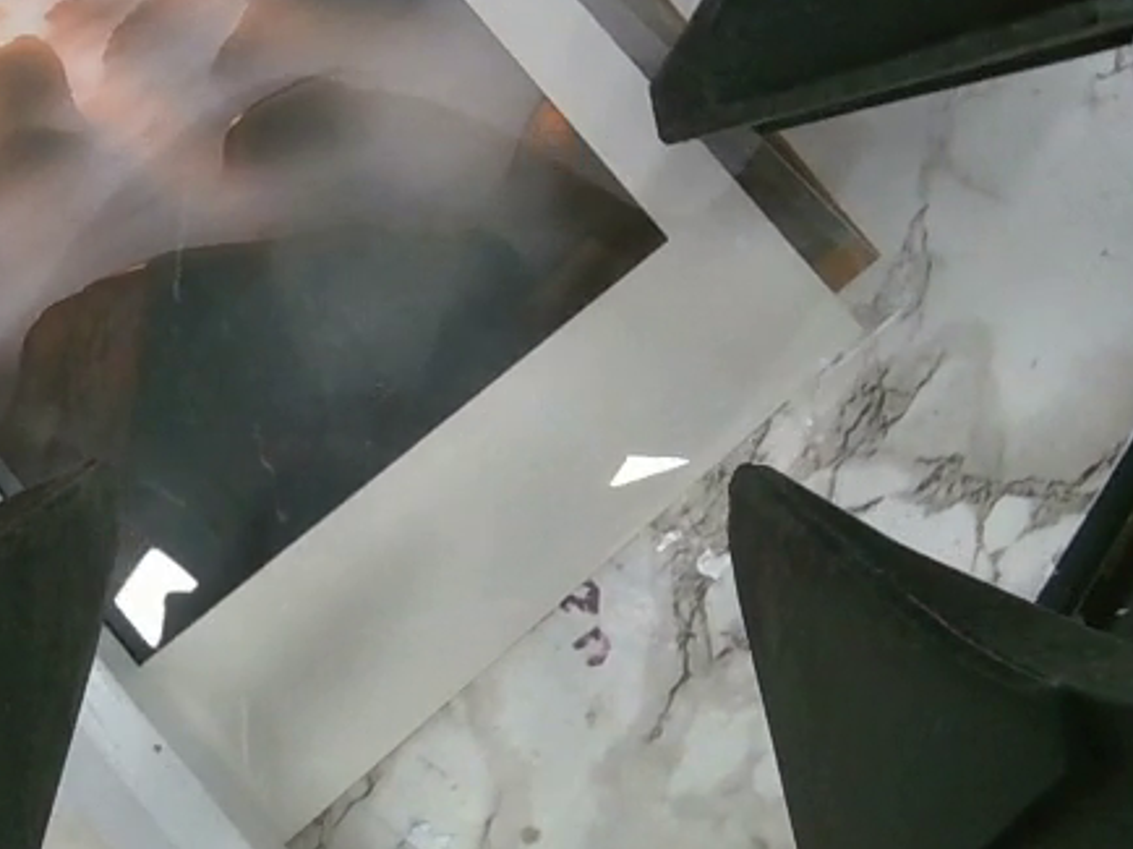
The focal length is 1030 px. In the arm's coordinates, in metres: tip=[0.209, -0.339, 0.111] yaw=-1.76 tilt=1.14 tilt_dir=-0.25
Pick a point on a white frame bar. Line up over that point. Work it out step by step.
White frame bar: pixel (173, 816)
Where the gripper would land: (387, 545)
Gap right in the image ≈ -0.046 m
Gap up in the image ≈ -0.059 m
Image right, in the arm's axes = (cos(yaw), sin(yaw)) = (cos(-1.76), sin(-1.76)) = (-0.188, -0.982)
Image up, in the arm's axes = (-sin(yaw), cos(yaw)) = (0.982, -0.188)
Move = gap right * image right + gap up * image up = -0.046 * (-0.188, -0.982) + (-0.059) * (0.982, -0.188) = (-0.049, 0.056) m
New position = tip + move = (0.209, -0.339) + (-0.049, 0.056) = (0.160, -0.283) m
Length of the move = sqrt((-0.049)^2 + 0.056^2) = 0.074 m
Lined up already (within 0.02 m)? 0.074 >= 0.02, so no
